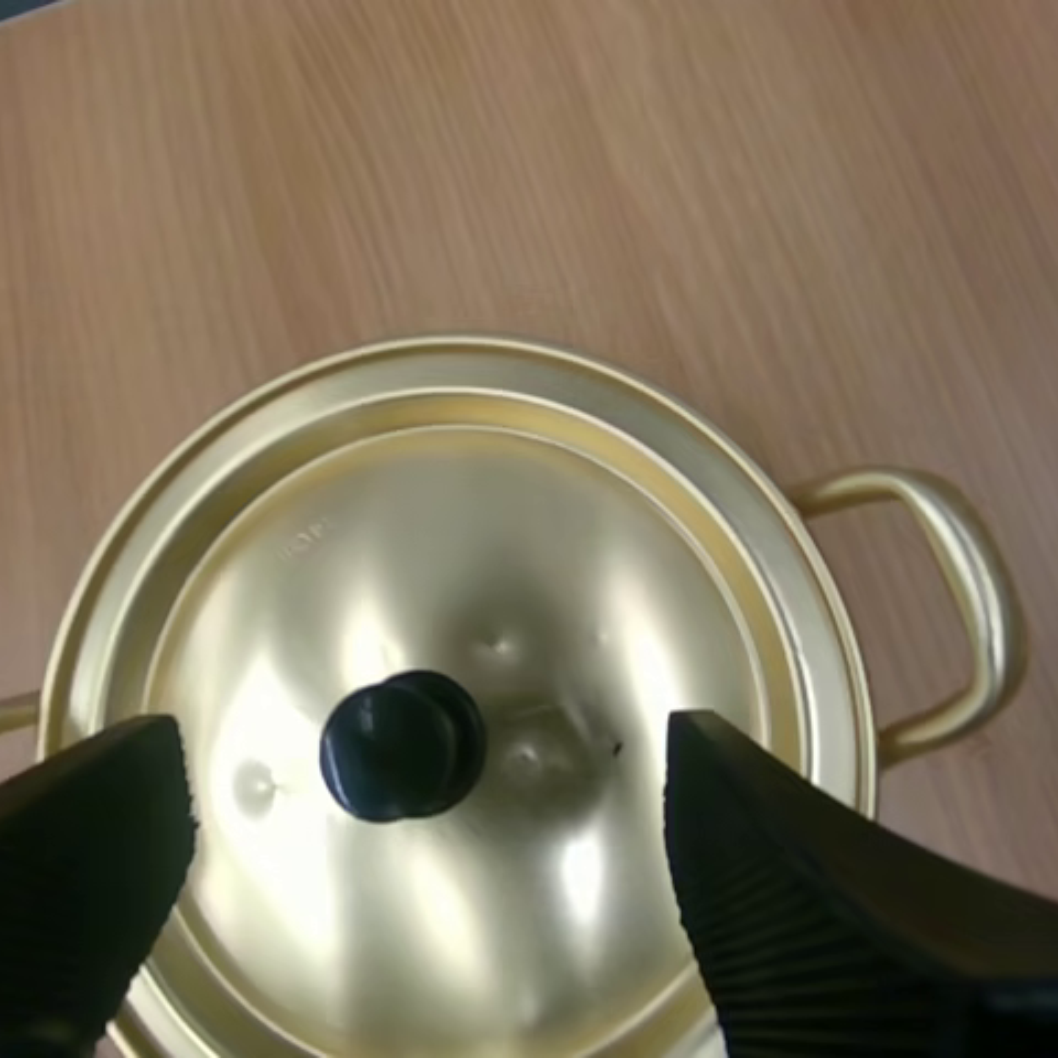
breadth of the black knob at (404,748): 30 mm.
nearest to cam (the gold pot at (990,609)|the lid at (525,554)): The gold pot.
the black knob at (404,748) depth (from camera): 143 mm.
